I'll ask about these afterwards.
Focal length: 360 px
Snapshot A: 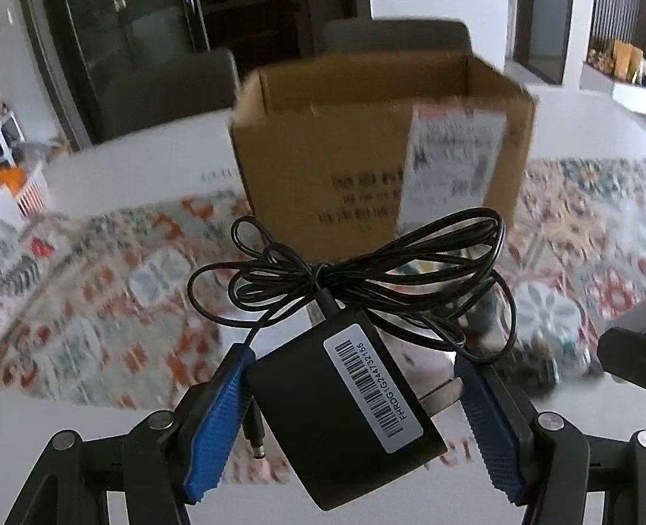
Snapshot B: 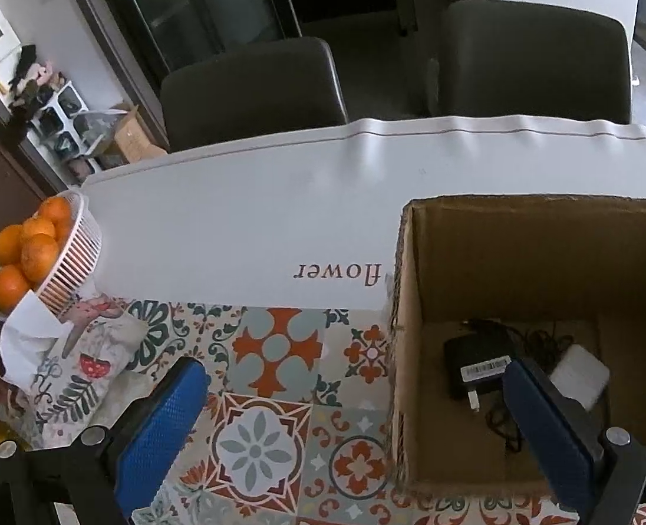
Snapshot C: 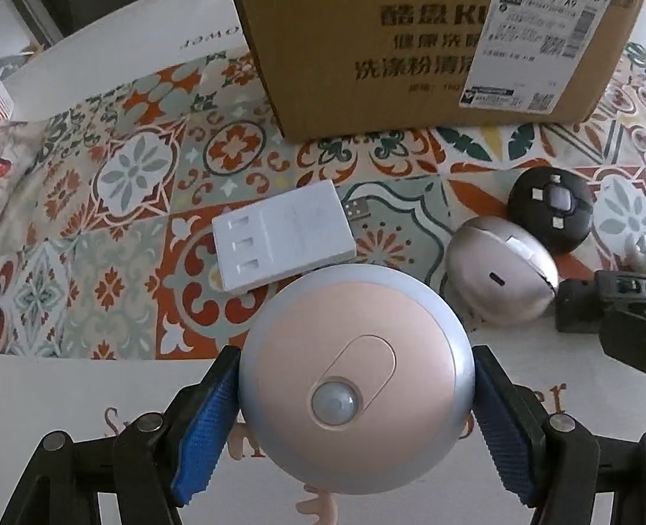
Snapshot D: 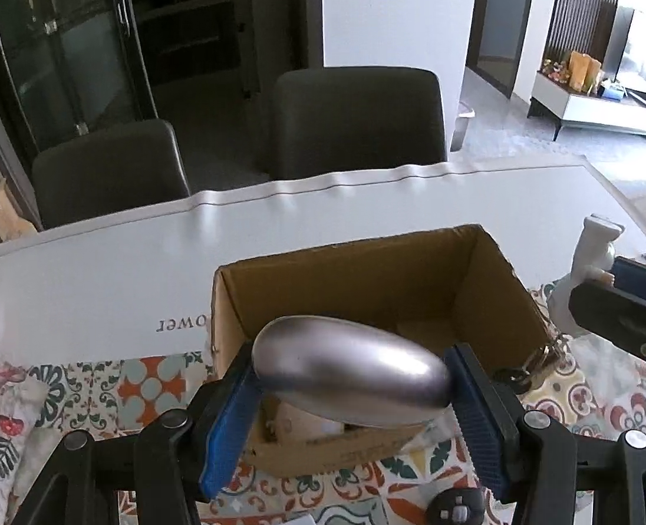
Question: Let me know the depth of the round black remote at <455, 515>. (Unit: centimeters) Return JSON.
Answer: {"answer_cm": 24.7}

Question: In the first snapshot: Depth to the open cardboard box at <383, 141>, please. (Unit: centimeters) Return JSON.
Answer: {"answer_cm": 24.6}

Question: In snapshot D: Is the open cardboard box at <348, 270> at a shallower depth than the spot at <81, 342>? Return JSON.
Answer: {"answer": true}

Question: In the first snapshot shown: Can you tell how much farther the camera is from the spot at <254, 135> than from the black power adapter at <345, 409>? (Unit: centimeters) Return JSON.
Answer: {"answer_cm": 14.7}

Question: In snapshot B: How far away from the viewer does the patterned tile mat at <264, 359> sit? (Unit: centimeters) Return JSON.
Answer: {"answer_cm": 33.3}

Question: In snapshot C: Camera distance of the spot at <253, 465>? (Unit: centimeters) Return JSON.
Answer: {"answer_cm": 16.9}

